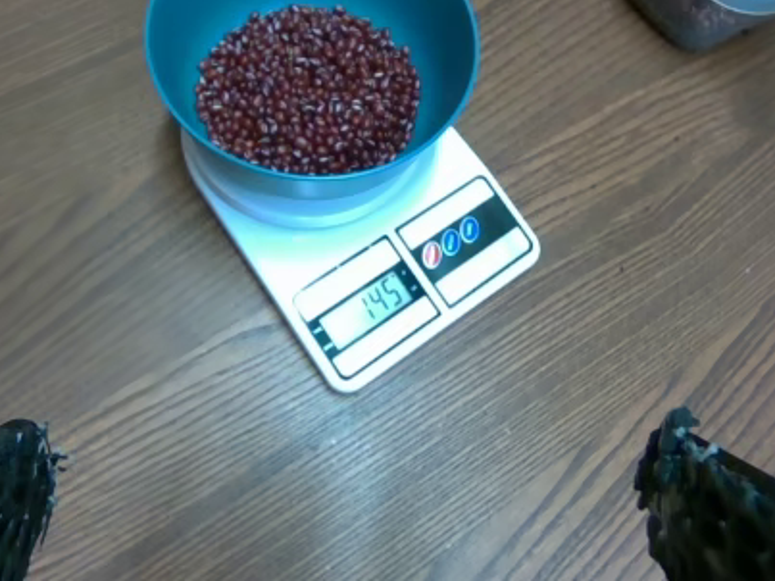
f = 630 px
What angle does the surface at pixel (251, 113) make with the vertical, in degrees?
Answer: About 84°
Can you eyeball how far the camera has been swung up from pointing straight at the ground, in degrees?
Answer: About 18°
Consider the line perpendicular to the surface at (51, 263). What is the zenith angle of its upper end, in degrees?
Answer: About 0°
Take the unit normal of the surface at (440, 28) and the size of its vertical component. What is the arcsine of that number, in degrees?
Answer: About 14°
